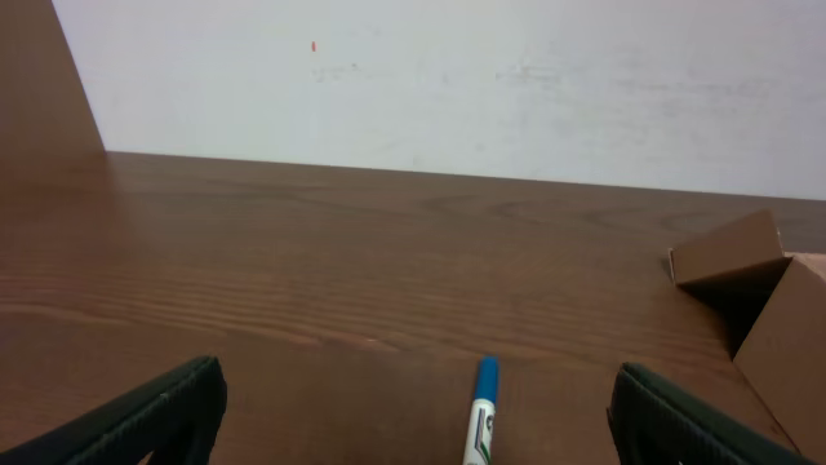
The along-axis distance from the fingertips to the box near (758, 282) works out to 20.6 cm.
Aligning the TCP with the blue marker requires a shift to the right.
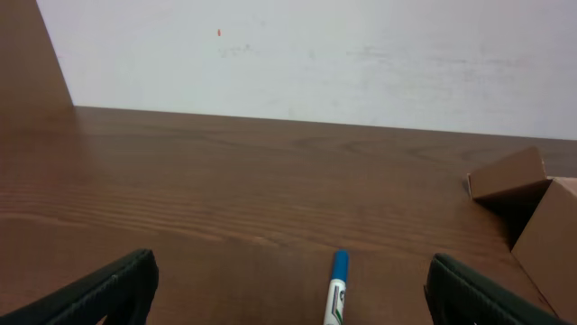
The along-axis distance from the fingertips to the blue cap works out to 16.1 cm.
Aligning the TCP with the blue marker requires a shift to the right.
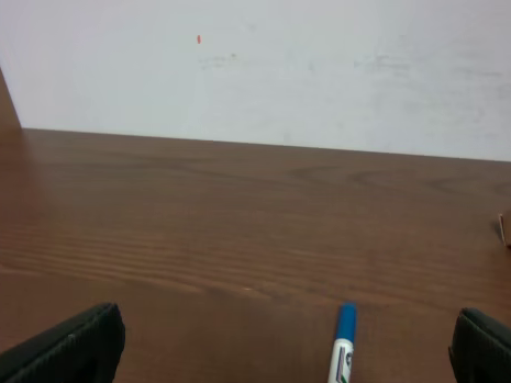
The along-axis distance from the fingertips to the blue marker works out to 12.1 cm.
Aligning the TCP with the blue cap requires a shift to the right.
